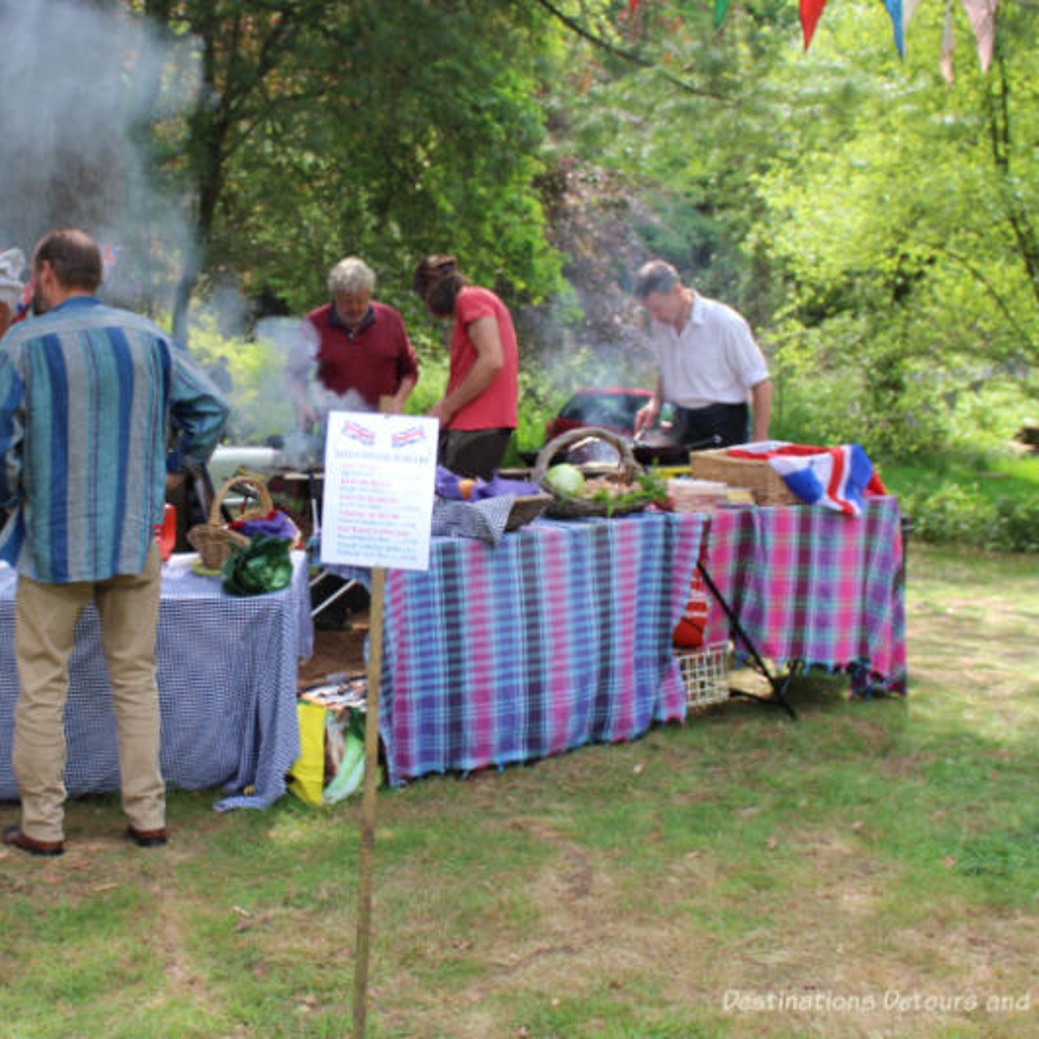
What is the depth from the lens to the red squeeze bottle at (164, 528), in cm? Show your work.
Edges: (167, 502), (164, 562)
Actual span across the view ≈ 22.1 cm
Span in the image = √((167 - 164)² + (562 - 502)²) = 60 px
Focal length ≈ 1190 px
Distance = focal length × actual span / span in the image = 1190 × 22.1 / 60 = 438.3 cm
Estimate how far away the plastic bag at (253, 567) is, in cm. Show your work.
Edges: (225, 568), (293, 567)
Actual span across the view ≈ 22.3 cm
Span in the image = √((293 - 225)² + (568 - 567)²) = 68 px
Distance = focal length × actual span / span in the image = 1190 × 22.3 / 68 = 390.2 cm
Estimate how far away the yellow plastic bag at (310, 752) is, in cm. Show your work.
Edges: (316, 703), (303, 802)
Actual span across the view ≈ 32.9 cm
Span in the image = √((316 - 303)² + (802 - 703)²) = 100 px
Distance = focal length × actual span / span in the image = 1190 × 32.9 / 100 = 391.5 cm
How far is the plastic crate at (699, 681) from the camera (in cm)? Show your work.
Edges: (703, 648), (703, 709)
Actual span across the view ≈ 25.1 cm
Span in the image = 709 - 648 = 61 px
Distance = focal length × actual span / span in the image = 1190 × 25.1 / 61 = 489.7 cm
